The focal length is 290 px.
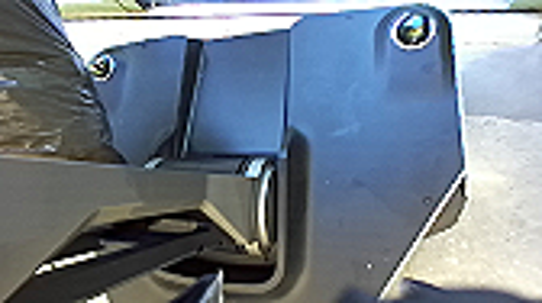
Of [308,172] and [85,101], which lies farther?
[308,172]

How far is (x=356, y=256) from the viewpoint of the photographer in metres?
0.37

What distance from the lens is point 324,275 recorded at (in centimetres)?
37.4

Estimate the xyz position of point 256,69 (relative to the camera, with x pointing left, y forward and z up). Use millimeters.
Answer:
(25, 530, 149)

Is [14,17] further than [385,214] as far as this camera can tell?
No

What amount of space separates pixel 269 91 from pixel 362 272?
0.31 metres

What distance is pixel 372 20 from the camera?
1.432 ft

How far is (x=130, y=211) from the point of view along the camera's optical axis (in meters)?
0.18

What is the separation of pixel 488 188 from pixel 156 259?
67.4 cm

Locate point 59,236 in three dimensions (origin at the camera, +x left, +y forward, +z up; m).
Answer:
(0.099, 0.137, -0.040)

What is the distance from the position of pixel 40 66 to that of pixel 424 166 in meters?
0.42

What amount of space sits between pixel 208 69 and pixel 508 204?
2.195 ft

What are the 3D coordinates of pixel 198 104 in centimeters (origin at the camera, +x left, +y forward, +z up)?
(13.4, 54.4, 8.7)

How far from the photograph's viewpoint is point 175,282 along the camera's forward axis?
1.460ft

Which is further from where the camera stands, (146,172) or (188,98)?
(188,98)

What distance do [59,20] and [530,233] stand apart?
828 millimetres

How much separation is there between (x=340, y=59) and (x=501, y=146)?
44.9 centimetres

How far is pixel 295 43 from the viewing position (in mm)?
468

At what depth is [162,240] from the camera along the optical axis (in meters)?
0.24

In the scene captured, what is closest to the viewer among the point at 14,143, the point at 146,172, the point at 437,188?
the point at 146,172

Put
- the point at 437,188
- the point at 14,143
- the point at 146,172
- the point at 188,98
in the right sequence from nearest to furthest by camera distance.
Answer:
the point at 146,172, the point at 14,143, the point at 437,188, the point at 188,98

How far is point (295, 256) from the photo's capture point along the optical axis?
38.2 cm

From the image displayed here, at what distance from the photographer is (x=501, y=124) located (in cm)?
63.0
